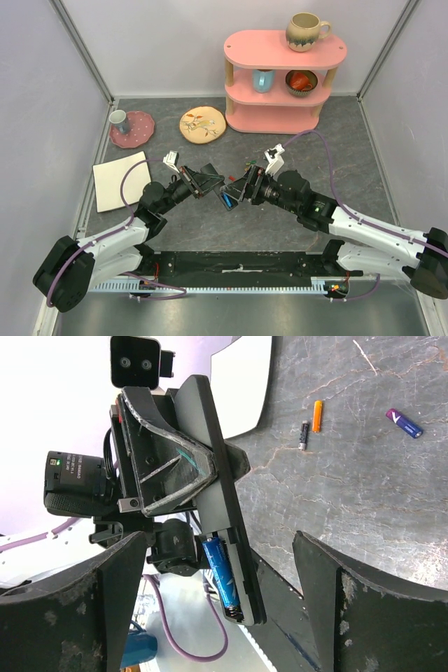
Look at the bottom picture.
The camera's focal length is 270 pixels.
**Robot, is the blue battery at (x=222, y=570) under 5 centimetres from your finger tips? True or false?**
true

